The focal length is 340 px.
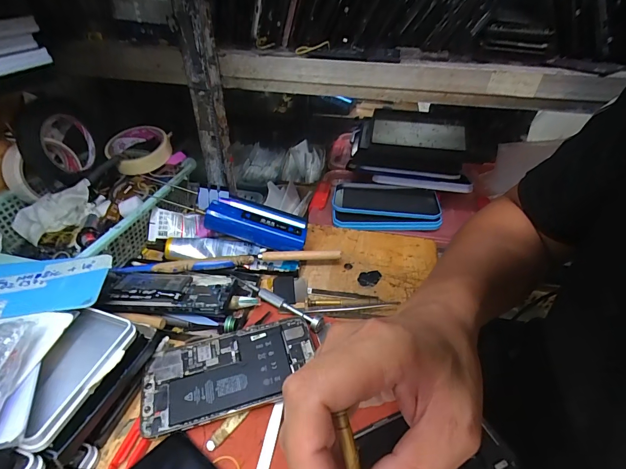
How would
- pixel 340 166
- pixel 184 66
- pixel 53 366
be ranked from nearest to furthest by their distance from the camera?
pixel 53 366
pixel 184 66
pixel 340 166

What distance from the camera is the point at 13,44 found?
1.112 ft

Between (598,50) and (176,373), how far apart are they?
1.752 feet

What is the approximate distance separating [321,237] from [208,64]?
0.855ft

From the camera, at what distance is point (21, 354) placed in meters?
0.231

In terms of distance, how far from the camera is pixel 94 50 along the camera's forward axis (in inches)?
16.43

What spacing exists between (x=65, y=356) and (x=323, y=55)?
0.373m

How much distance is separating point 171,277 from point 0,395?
0.196 metres

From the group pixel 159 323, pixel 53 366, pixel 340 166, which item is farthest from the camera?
pixel 340 166

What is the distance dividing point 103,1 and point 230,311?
0.400m

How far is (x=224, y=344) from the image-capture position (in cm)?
33.4

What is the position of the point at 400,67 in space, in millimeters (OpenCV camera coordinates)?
(93, -177, 365)

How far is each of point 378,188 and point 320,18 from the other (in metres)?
0.297

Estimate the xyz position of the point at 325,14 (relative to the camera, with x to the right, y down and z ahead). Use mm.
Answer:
(14, -251, 393)

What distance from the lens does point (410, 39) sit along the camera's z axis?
1.339ft

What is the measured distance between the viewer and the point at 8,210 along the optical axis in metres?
0.432

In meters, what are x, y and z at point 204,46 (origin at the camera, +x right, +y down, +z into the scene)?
(-0.115, -0.199, 0.365)

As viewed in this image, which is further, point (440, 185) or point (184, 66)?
point (440, 185)

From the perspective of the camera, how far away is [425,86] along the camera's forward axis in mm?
374

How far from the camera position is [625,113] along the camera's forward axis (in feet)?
0.859

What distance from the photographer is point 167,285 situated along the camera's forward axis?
1.248ft

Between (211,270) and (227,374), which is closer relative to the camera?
(227,374)
